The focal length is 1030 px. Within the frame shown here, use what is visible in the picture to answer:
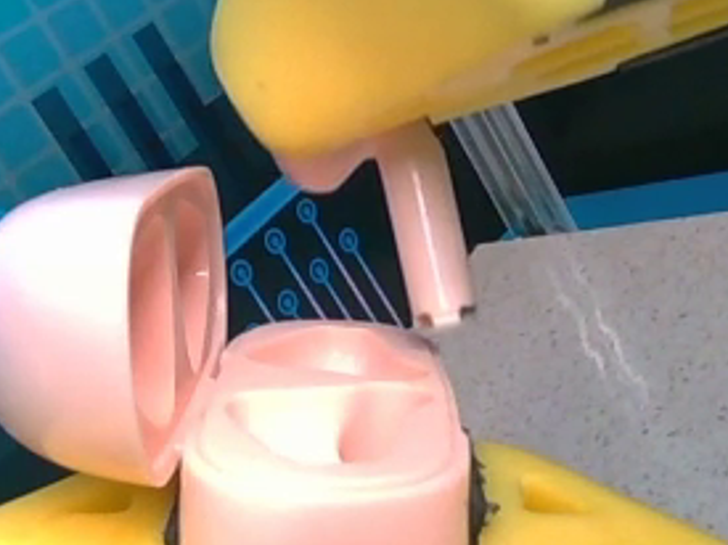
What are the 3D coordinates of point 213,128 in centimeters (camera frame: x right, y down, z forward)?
(-10.2, -9.7, 68.4)

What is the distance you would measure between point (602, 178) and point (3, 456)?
19.75 inches

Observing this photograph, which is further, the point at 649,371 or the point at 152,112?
the point at 152,112

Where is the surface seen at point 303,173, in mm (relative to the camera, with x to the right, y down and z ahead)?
(-6, -9, 97)

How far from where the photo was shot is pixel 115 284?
67 mm

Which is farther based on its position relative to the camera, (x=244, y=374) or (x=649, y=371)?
(x=649, y=371)

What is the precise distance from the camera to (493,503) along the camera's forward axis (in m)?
0.08

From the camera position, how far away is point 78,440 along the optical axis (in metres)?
0.07

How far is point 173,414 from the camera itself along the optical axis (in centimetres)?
7.4

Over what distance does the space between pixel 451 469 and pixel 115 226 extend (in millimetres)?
28

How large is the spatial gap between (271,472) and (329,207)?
26.77 inches

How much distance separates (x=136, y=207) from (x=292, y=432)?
19mm

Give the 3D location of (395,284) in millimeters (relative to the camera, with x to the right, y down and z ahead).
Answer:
(23, 7, 785)

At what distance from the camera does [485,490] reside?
0.09 m

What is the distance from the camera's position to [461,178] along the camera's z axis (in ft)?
2.77

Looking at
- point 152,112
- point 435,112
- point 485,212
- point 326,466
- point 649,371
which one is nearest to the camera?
point 326,466

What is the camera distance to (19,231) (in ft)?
0.24

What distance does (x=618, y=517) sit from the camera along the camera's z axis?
0.08 metres

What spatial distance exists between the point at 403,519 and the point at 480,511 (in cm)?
1.5

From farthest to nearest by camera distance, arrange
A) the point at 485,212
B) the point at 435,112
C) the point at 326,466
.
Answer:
the point at 485,212 → the point at 435,112 → the point at 326,466

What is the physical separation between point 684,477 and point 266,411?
0.47m

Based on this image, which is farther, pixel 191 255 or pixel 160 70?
pixel 160 70

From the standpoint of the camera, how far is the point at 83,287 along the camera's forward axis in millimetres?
67
